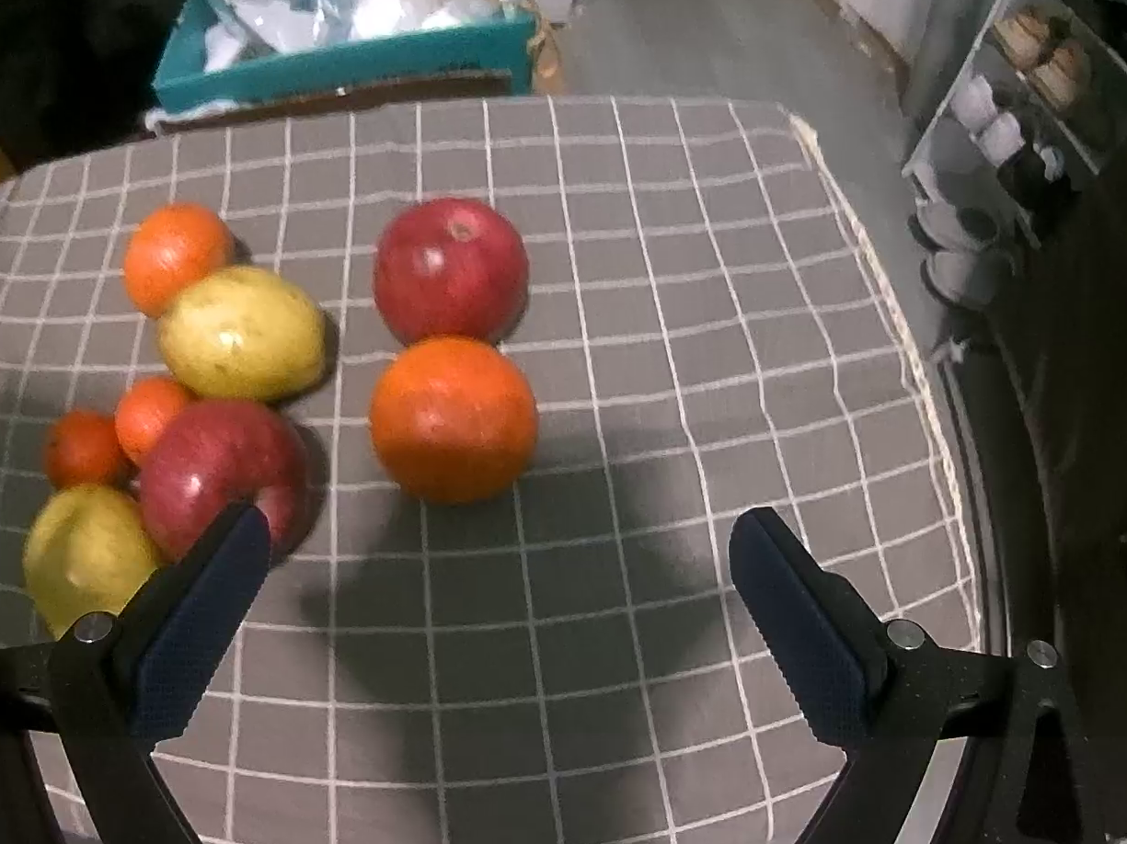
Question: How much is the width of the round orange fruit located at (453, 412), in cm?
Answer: 6.5

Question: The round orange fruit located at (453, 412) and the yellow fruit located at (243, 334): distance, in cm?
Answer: 9.4

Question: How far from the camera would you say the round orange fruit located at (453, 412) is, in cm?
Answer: 20.6

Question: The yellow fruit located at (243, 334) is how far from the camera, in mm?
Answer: 218

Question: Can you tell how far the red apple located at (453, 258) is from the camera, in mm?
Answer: 229

